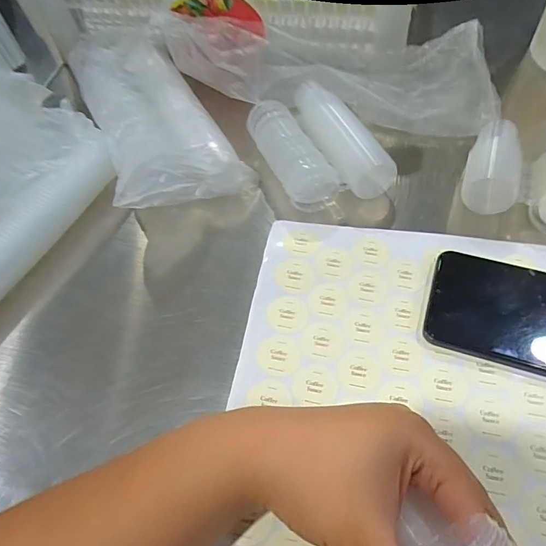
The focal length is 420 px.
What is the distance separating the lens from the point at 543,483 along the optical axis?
0.774 ft

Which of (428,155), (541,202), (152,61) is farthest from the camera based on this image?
(152,61)

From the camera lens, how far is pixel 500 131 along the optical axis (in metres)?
0.36

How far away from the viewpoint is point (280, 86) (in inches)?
16.37

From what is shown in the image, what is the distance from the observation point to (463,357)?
28.0 cm

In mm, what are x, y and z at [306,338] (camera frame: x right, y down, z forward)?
(23, 46, 292)

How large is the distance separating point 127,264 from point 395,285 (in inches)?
9.64

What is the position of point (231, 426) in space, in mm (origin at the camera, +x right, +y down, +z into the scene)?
(-19, 71, 196)

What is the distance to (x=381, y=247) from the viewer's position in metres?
0.33

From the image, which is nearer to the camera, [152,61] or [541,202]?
[541,202]

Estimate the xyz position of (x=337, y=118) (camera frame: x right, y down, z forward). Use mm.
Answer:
(57, -137, 377)

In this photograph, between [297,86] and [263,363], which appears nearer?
[263,363]

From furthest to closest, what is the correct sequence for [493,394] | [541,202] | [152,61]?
[152,61]
[541,202]
[493,394]

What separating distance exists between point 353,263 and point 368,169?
8.5 cm

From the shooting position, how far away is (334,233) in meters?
0.34

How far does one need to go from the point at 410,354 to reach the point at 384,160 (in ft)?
0.53

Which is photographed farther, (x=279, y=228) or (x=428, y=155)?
(x=428, y=155)

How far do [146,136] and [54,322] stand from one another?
0.18m

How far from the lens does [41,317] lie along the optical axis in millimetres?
353

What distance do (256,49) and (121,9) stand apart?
17.1 cm

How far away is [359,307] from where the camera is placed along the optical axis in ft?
1.00

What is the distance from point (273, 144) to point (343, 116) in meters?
0.07

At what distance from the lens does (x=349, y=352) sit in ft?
0.94
